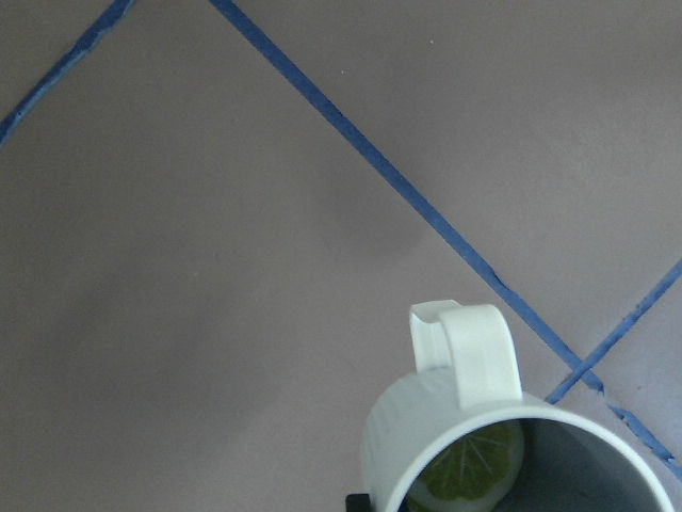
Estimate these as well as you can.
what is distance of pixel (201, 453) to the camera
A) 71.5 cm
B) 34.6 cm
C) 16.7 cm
B

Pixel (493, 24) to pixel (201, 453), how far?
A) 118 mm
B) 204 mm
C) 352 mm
C

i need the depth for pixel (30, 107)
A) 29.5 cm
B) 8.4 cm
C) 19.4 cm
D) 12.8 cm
A

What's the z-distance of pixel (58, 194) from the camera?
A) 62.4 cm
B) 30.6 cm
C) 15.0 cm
B

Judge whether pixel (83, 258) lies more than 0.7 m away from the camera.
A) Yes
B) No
B

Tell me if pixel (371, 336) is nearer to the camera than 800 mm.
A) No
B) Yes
B

